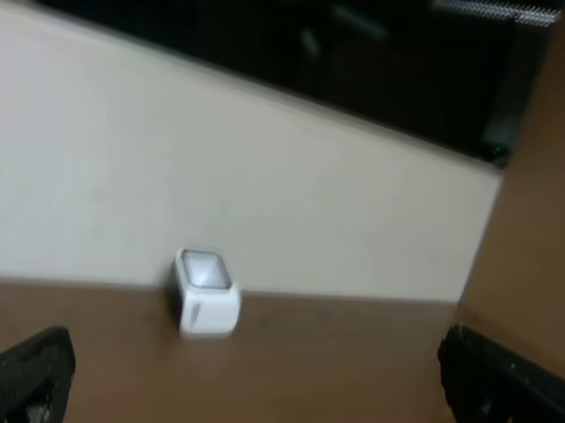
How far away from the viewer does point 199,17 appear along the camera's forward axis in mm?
618

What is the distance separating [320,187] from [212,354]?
391 millimetres

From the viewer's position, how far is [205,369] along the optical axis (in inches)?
18.50

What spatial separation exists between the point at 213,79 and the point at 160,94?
0.293ft

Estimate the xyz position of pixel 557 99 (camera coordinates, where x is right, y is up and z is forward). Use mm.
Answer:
(660, 271, 966)

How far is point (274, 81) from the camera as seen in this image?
2.323ft

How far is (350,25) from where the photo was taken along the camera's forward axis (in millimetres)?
768

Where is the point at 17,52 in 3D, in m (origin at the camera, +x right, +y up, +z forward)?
(-0.344, 0.207, 0.466)

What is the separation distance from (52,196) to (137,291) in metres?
0.19

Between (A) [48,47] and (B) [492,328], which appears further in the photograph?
(B) [492,328]

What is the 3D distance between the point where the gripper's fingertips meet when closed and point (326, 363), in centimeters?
52.1

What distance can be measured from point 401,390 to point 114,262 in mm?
480

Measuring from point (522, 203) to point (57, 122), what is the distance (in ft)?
3.43

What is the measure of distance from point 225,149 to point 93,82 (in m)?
0.22

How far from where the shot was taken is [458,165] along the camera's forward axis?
0.96 meters

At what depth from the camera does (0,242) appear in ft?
1.67

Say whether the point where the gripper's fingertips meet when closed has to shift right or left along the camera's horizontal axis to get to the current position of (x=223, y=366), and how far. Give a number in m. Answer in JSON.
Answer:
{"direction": "left", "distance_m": 0.069}

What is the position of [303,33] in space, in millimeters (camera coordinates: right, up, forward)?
(37, 334, 720)

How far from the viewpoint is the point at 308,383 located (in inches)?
20.08

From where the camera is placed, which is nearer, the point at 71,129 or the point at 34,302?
the point at 34,302

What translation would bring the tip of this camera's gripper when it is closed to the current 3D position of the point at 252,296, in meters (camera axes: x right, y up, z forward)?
(-0.050, -0.128, 0.628)

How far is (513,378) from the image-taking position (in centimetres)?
7.2

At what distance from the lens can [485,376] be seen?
8.0 cm

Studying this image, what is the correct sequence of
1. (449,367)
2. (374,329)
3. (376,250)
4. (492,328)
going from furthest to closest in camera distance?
(492,328), (376,250), (374,329), (449,367)

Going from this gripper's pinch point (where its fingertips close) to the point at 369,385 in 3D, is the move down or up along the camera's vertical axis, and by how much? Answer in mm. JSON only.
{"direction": "down", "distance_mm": 214}

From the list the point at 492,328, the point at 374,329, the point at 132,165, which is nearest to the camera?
the point at 132,165

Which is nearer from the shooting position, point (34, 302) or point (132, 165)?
point (34, 302)
